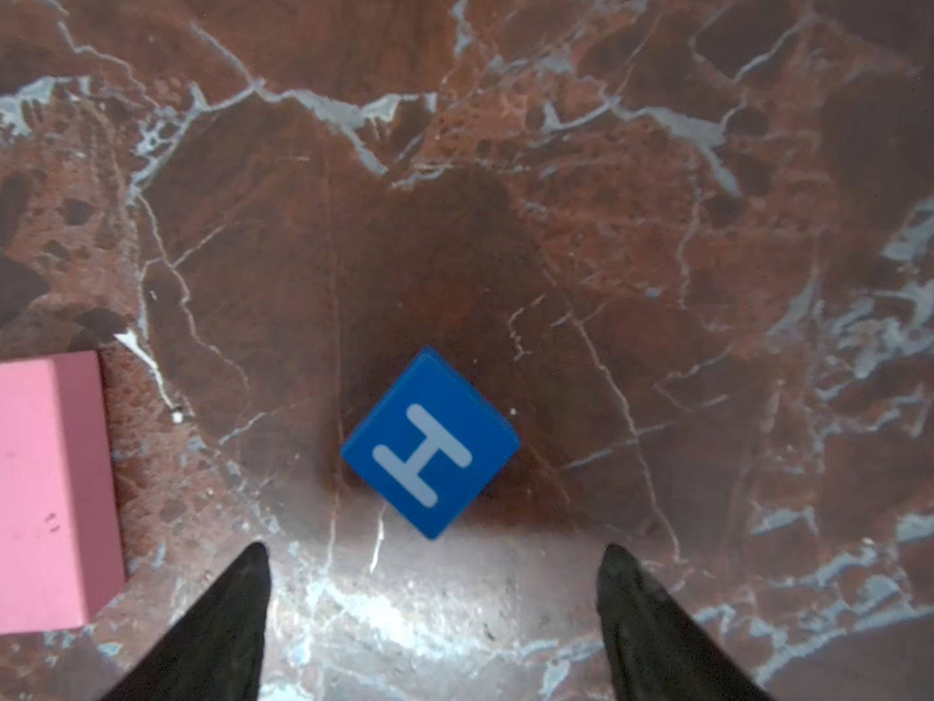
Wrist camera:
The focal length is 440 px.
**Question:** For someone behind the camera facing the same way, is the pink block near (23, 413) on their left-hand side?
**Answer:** yes

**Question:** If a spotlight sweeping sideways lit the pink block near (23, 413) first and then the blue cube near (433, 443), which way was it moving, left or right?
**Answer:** right

